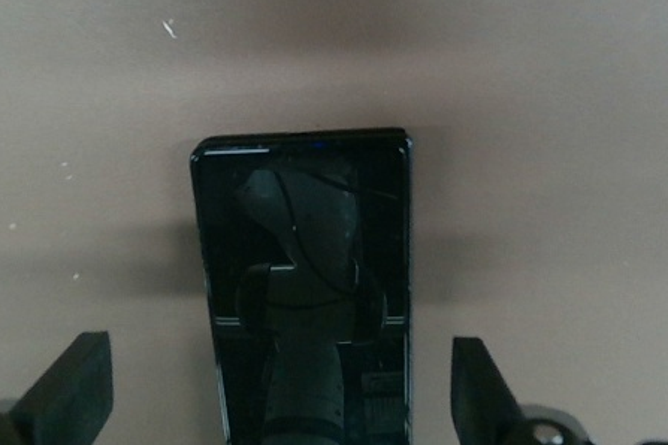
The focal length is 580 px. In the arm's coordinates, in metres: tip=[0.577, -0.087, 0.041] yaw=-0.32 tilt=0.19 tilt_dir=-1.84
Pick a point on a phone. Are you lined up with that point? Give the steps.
Phone: pixel (302, 212)
Spot straight below the gripper: (291, 284)
Error right in the picture: about 0.005 m
Error up in the picture: about 0.026 m
Picture right, in the arm's axes = (cos(yaw), sin(yaw)) = (cos(-0.32), sin(-0.32)) = (0.949, -0.315)
Picture up, in the arm's axes = (-sin(yaw), cos(yaw)) = (0.315, 0.949)
Move = error right * picture right + error up * picture up = 0.005 * (0.949, -0.315) + 0.026 * (0.315, 0.949) = (0.013, 0.023) m
New position = tip + move = (0.577, -0.087) + (0.013, 0.023) = (0.590, -0.064) m
Length of the move = sqrt(0.013^2 + 0.023^2) = 0.026 m
Lined up (within 0.02 m)? 0.026 >= 0.02, so no
